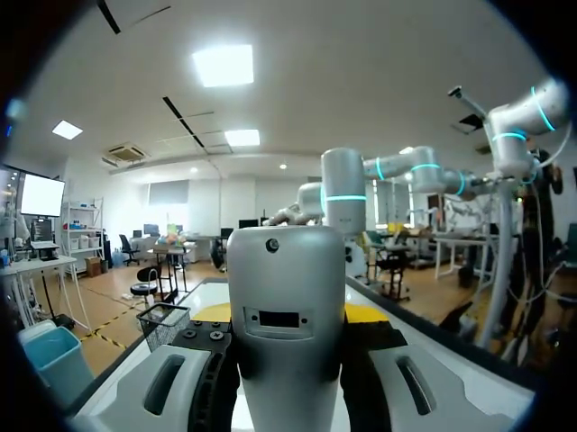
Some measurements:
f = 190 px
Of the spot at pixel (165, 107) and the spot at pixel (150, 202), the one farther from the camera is the spot at pixel (150, 202).
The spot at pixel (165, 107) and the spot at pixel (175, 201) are 3.4 metres apart.
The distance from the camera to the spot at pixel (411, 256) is 3.8 metres.
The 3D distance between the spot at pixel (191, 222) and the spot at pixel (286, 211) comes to 4.0 metres.
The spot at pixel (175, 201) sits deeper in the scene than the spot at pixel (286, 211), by 2.8 metres.
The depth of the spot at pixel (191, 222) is 4.8 metres.
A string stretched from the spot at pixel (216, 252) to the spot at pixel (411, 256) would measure 4.5 metres.
